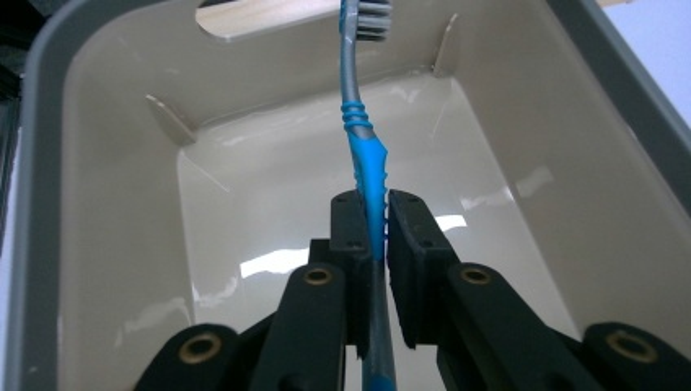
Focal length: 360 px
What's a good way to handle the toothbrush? Grip it gently by the handle and avoid touching the bristles.
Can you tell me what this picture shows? A black robotic gripper holds a blue and grey toothbrush above a beige bin with a grey rim.
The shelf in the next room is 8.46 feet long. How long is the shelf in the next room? 8.46 feet
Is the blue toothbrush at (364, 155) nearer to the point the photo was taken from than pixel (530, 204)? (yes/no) yes
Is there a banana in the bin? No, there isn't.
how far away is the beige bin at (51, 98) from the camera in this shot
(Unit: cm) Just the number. 12.6
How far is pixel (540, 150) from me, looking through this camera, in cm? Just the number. 15.5
